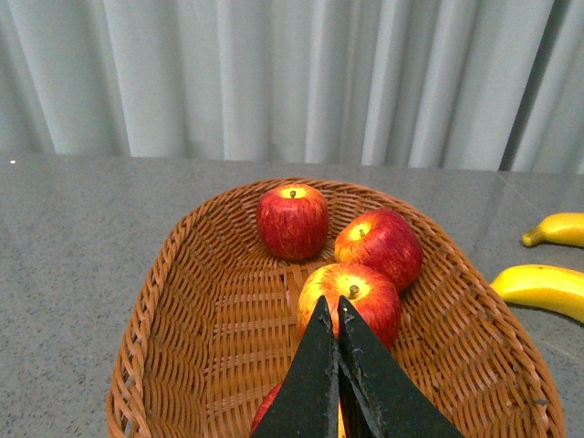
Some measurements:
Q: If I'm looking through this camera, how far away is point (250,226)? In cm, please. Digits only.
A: 38.8
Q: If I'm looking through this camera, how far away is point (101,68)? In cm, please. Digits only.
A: 60.6
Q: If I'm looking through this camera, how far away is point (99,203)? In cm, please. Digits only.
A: 48.9
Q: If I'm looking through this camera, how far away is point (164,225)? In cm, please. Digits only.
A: 44.3
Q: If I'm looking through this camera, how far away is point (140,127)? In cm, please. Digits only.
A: 61.2
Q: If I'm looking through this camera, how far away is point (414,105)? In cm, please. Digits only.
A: 61.6
